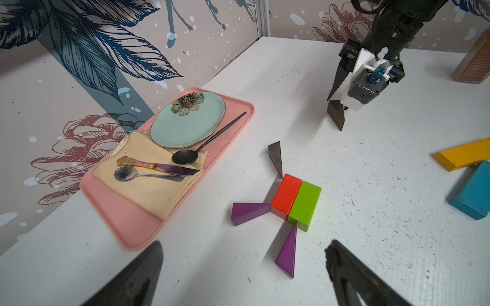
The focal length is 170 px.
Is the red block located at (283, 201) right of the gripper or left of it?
right
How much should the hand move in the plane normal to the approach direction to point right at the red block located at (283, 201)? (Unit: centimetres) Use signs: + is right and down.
6.0, 9.6
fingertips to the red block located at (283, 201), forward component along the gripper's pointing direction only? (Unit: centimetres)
13.9
